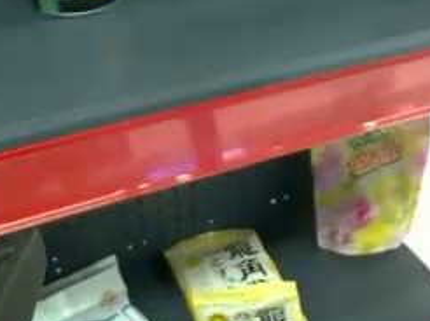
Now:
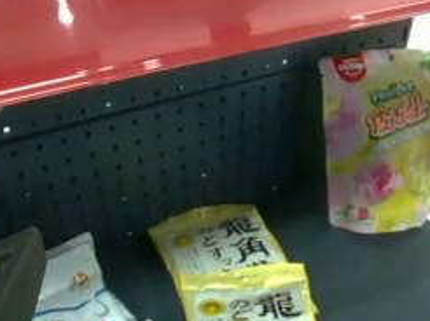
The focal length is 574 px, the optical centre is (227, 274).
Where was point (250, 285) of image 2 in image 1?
[250, 300]
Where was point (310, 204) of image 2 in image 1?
[301, 232]
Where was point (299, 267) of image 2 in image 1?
[292, 285]
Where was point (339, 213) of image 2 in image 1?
[326, 237]
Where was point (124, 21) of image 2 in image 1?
[166, 154]
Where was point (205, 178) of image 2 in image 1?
[212, 209]
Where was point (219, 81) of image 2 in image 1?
hidden
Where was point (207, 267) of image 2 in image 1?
[214, 285]
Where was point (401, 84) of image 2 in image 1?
[376, 131]
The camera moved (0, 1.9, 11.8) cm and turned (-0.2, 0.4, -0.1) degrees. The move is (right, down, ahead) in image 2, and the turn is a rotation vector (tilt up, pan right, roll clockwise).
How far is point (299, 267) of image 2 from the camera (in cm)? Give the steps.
In image 1: (292, 285)
Lens distortion: small
Corrected for the turn = (292, 285) rotated by (0.2, -0.4, 0.1) degrees = (288, 283)
Shift in y = 283 - 267 = 16 px
Pixels from centre = 283 - 274 = 9 px
Depth = (focal length * move down - pixels from centre * move ahead) / shift = (574 * 1.9 - 9 * 11.8) / 16 = (1090.6 - 106.2) / 16 = 984.4 / 16 = 61.5 cm
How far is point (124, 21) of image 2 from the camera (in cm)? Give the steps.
In image 1: (166, 154)
Lens distortion: small
Corrected for the turn = (166, 154) rotated by (0.2, -0.4, 0.1) degrees = (162, 152)
Shift in y = 152 - 21 = 131 px
Pixels from centre = 152 - 274 = -122 px
Depth = (focal length * move down - pixels from centre * move ahead) / shift = (574 * 1.9 - (-122) * 11.8) / 131 = (1090.6 - (-1439.6)) / 131 = 2530.2 / 131 = 19.3 cm
